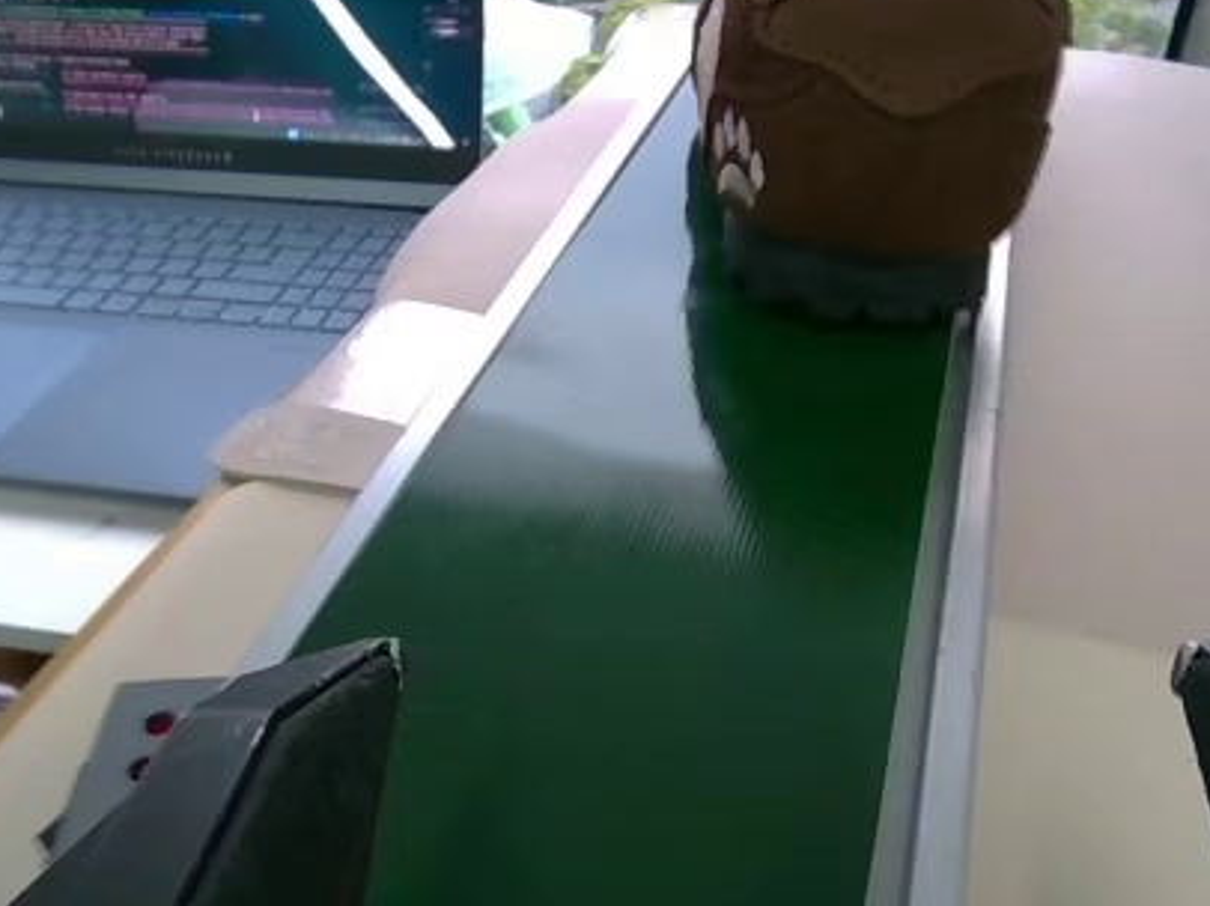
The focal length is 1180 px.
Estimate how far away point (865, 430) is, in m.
0.187
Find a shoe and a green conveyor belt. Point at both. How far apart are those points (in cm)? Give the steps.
Shoe: pixel (883, 93), depth ≈ 18.5 cm
Green conveyor belt: pixel (636, 654), depth ≈ 15.1 cm
Difference in the image plane ≈ 9.6 cm
Depth difference = 18.5 − 15.1 = 3.4 cm
Total distance = √(difference in the image plane² + depth difference²) = √(9.6² + 3.4²) = 10.2 cm
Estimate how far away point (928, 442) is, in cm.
18.6
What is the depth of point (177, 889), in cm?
6.4
